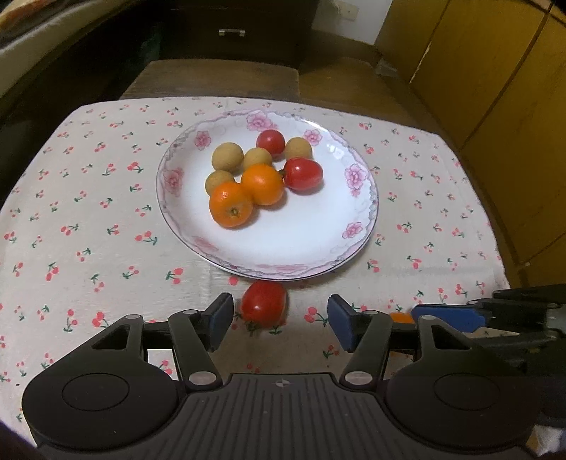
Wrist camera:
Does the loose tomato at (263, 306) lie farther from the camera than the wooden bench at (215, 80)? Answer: No
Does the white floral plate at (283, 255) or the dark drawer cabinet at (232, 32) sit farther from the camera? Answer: The dark drawer cabinet
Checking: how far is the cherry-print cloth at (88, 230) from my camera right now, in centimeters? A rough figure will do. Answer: About 18 cm
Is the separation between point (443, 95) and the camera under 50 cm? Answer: No
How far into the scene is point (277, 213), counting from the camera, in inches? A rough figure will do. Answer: About 9 in
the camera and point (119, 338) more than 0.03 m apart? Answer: Yes
